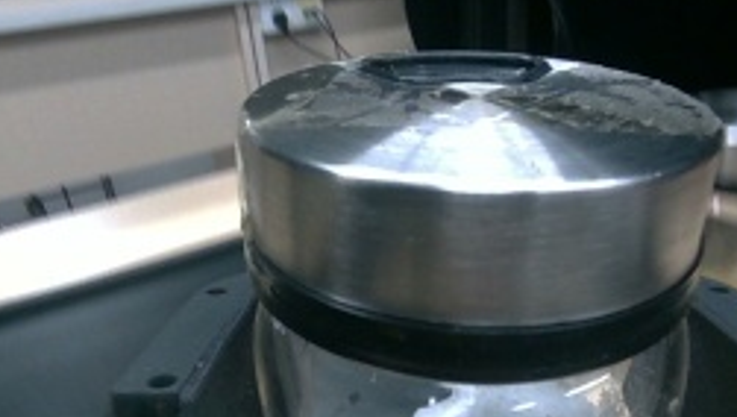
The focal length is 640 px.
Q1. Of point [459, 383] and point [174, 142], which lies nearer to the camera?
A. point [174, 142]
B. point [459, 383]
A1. B

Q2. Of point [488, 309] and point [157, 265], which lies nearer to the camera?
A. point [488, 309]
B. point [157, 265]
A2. A

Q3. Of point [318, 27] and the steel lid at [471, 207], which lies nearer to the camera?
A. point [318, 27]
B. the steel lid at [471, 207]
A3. B

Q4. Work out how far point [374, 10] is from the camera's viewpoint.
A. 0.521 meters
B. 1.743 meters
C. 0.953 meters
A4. B

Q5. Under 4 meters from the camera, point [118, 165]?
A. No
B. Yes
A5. B

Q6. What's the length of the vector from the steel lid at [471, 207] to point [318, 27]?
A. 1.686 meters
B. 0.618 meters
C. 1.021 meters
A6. A

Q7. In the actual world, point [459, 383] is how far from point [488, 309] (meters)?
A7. 0.010 meters

